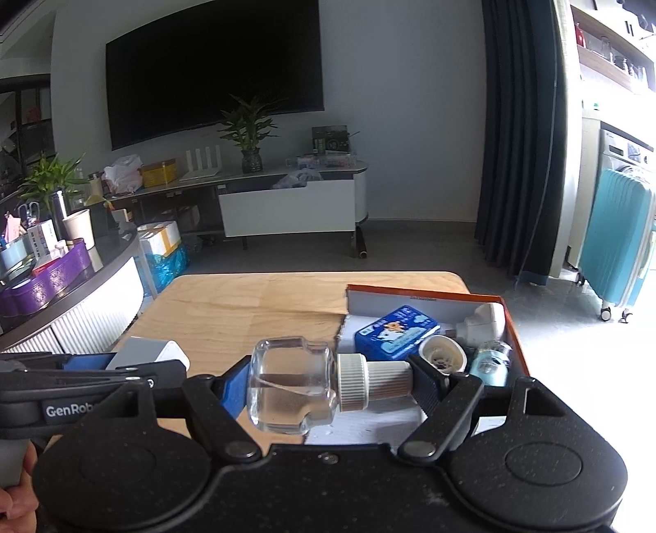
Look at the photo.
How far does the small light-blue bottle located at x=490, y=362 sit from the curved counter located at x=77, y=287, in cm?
66.9 cm.
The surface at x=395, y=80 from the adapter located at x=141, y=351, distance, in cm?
153.9 cm.
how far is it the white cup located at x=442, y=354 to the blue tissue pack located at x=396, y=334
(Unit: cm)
5.2 cm.
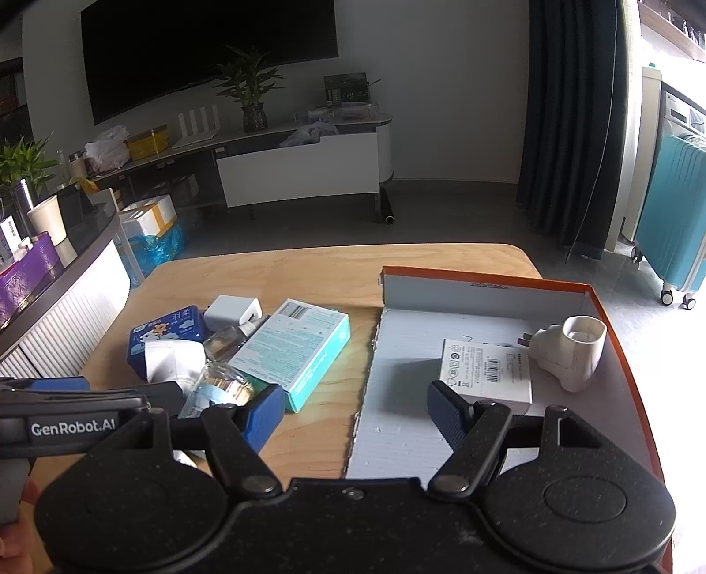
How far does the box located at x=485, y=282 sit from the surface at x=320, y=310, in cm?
15.4 cm.
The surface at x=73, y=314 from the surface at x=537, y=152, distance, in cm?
157.0 cm.
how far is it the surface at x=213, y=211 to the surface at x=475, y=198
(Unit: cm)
125.4 cm.
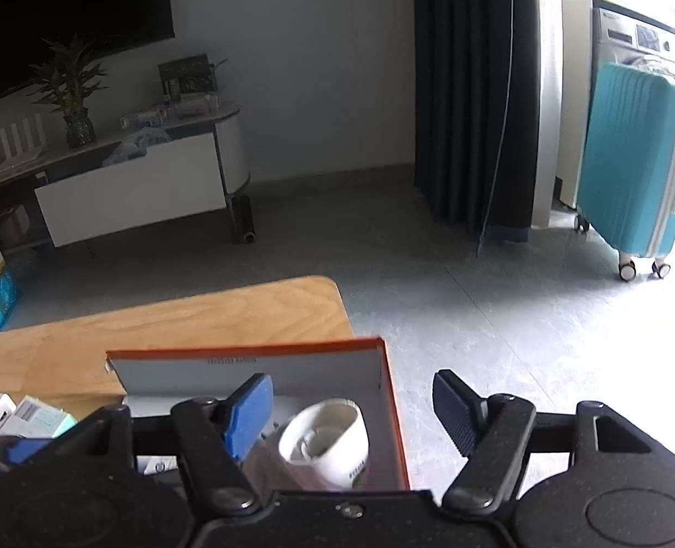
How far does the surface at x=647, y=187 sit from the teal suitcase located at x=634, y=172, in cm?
5.6 cm.
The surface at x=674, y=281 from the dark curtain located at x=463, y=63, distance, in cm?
90.5 cm.
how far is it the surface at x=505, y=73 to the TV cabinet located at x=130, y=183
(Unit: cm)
99.8 cm.
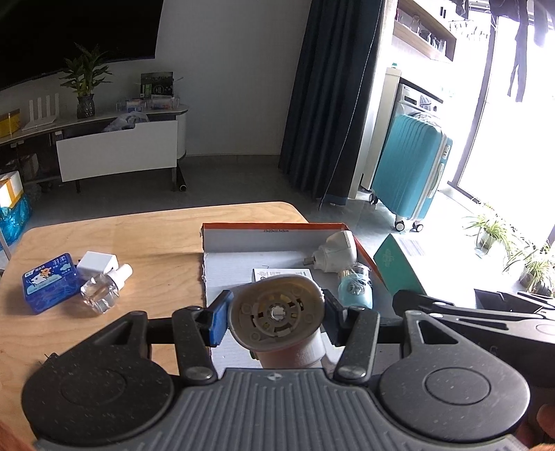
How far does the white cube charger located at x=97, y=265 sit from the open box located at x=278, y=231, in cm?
24.6 cm.
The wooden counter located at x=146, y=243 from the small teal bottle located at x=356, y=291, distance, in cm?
29.5 cm.
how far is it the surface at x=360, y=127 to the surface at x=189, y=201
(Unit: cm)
87.3 cm.
